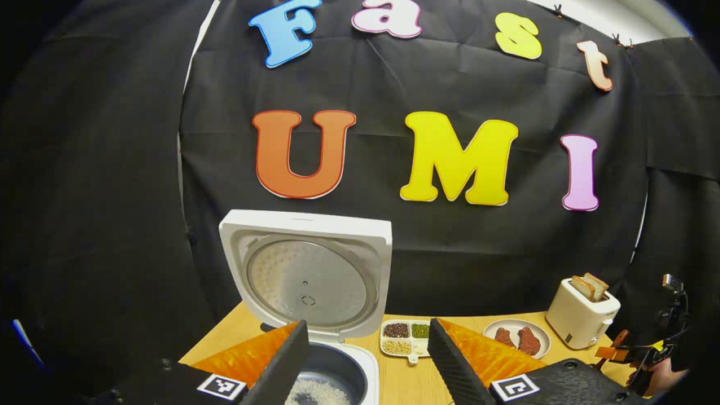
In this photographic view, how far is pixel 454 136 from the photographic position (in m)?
0.669

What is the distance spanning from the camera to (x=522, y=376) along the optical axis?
5.8 cm

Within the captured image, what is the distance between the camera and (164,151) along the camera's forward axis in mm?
594

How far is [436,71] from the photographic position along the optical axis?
0.635 meters

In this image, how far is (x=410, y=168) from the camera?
27.89 inches

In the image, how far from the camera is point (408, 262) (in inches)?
29.09

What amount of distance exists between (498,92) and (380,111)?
35.9 centimetres

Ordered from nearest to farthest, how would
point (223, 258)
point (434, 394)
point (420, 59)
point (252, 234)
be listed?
point (252, 234) → point (434, 394) → point (420, 59) → point (223, 258)

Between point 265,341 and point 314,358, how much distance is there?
0.350m

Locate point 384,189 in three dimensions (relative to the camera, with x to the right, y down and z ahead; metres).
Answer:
(0.069, -0.042, 0.728)

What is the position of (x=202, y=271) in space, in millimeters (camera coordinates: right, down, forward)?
(-552, 263, 753)

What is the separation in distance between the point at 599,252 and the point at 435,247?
678 mm

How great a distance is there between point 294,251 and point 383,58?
65.5 centimetres

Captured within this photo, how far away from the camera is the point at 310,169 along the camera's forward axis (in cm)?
73.2

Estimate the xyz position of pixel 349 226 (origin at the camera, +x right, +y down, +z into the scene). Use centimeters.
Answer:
(-1.2, 3.0, 29.4)

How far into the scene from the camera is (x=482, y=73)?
2.016 ft

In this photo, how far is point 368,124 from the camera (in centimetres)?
69.7

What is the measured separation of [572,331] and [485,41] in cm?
95.7

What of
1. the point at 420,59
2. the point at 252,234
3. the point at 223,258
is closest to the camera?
the point at 252,234

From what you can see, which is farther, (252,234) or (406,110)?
(406,110)

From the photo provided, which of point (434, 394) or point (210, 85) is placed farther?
point (210, 85)

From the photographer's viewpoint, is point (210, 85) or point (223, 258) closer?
point (210, 85)

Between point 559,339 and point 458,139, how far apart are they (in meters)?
0.697
